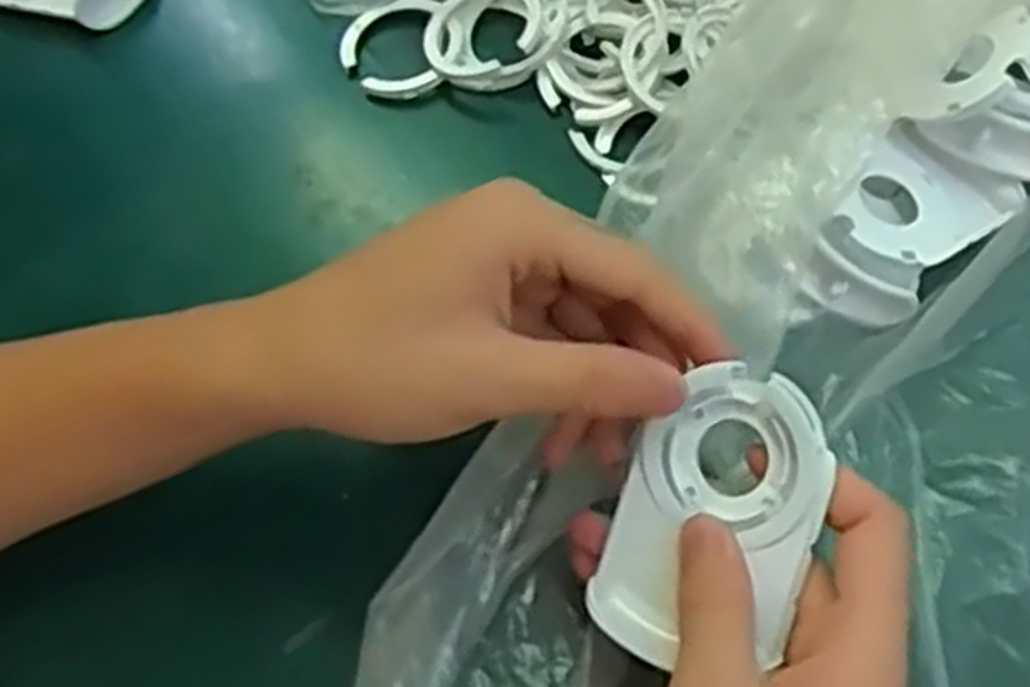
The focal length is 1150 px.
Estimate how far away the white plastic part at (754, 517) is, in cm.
32.4
